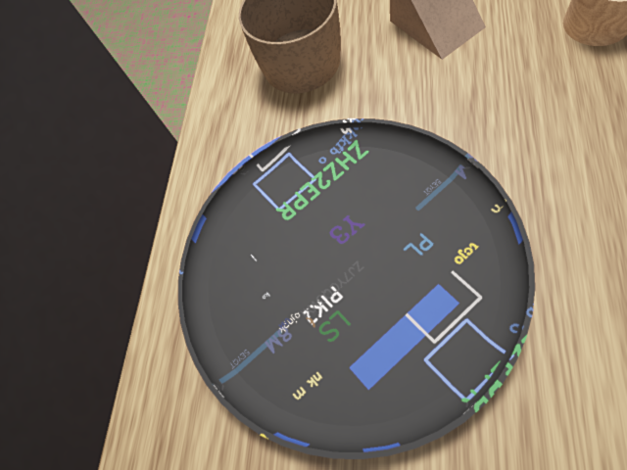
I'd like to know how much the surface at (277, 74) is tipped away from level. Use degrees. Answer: 85°
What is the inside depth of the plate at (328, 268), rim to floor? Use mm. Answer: 11 mm
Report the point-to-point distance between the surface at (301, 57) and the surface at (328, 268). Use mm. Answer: 147 mm
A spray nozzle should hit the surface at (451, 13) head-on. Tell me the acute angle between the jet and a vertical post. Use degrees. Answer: 43°
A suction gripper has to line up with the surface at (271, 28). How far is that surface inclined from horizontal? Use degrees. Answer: 84°
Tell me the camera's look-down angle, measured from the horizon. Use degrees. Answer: 64°
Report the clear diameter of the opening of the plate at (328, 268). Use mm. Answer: 204 mm
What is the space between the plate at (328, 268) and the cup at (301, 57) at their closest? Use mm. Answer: 41 mm
